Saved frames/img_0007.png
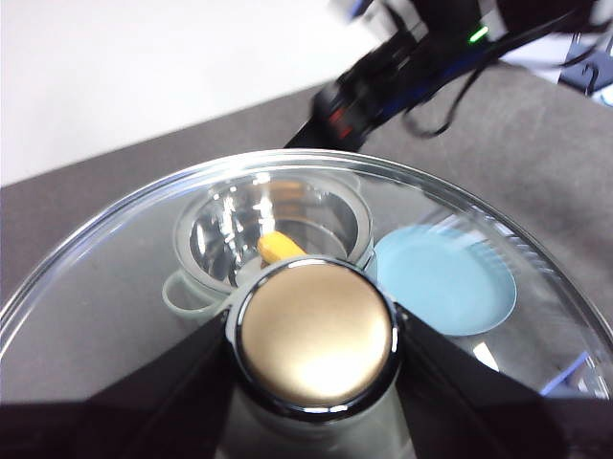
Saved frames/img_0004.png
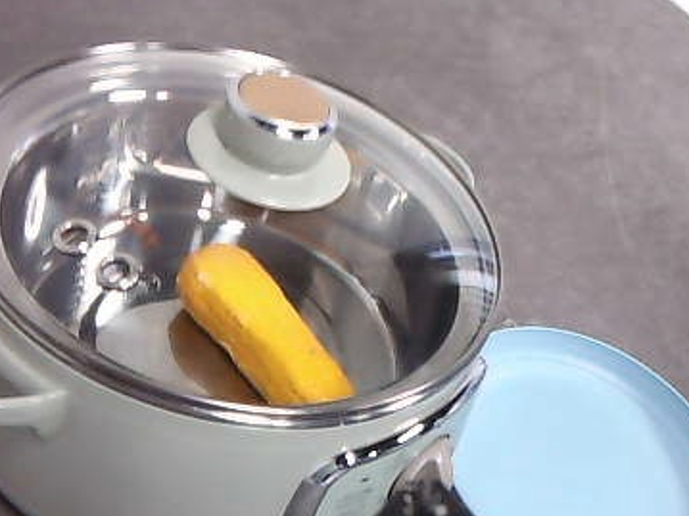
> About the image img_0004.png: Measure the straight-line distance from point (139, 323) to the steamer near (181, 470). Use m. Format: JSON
{"result_m": 0.160}
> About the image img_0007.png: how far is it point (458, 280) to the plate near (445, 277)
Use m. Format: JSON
{"result_m": 0.017}
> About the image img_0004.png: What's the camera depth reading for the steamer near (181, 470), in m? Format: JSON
{"result_m": 0.326}
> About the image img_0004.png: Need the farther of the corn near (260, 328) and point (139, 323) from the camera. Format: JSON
{"result": "point (139, 323)"}
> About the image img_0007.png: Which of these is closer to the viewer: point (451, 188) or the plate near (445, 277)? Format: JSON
{"result": "point (451, 188)"}
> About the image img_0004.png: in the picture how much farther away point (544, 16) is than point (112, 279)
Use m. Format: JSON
{"result_m": 0.538}
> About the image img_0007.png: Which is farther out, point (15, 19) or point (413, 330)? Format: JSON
{"result": "point (15, 19)"}
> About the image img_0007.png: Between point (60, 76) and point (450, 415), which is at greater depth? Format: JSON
{"result": "point (60, 76)"}
